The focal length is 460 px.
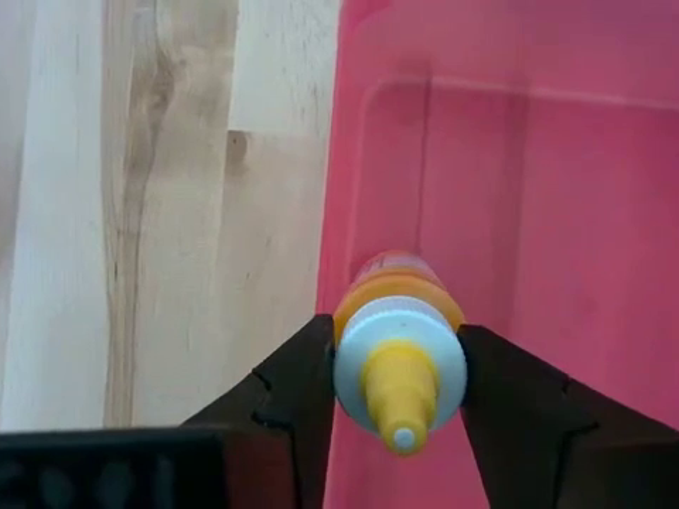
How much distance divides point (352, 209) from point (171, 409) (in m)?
0.12

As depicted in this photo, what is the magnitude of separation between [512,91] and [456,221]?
6.3 cm

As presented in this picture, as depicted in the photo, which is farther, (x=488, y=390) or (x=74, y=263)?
(x=74, y=263)

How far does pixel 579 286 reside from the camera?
0.647ft

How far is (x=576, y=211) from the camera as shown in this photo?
198mm

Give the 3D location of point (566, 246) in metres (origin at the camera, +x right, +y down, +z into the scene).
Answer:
(0.100, -0.003, 0.198)

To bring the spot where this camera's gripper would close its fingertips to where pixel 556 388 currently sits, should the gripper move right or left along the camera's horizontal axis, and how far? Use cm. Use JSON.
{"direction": "right", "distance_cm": 1.9}

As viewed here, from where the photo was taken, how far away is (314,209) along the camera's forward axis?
20.0 cm

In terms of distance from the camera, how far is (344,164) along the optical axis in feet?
0.66

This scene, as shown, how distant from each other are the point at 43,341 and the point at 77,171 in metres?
0.07

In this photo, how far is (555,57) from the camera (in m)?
0.20

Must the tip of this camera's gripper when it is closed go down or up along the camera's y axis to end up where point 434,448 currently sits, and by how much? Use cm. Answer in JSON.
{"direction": "down", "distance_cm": 6.5}

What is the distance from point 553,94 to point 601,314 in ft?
0.33

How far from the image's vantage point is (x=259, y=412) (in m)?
0.06

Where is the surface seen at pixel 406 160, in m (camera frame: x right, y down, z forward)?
(0.030, -0.041, 0.199)

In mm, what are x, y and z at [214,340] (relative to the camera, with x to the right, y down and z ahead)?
(-54, 37, 201)

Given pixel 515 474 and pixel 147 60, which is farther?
pixel 147 60

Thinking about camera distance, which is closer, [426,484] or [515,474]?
[515,474]

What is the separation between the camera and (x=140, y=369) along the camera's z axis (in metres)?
0.20

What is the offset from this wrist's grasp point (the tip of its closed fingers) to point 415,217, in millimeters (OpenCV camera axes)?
(18, -36, 90)

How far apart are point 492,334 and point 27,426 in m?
0.21

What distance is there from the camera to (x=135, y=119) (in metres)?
0.20

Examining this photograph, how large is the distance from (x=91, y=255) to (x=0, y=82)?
85mm

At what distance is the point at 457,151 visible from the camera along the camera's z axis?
199 millimetres

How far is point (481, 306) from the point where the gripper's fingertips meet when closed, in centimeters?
10.1
